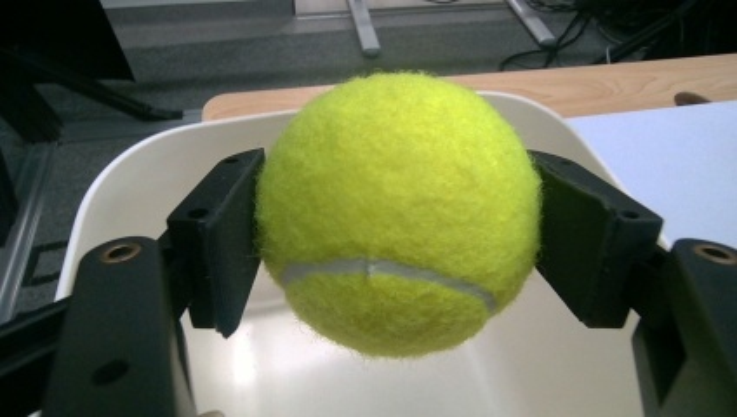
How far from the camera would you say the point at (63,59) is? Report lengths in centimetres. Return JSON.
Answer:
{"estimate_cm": 109.5}
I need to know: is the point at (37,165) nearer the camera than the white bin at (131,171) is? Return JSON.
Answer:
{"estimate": false}
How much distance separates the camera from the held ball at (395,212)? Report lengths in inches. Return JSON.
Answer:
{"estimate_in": 2.8}
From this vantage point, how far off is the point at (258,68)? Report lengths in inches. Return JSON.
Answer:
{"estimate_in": 54.8}
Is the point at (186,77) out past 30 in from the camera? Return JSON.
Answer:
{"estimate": true}
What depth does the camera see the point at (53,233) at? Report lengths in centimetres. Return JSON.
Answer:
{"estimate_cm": 98.8}
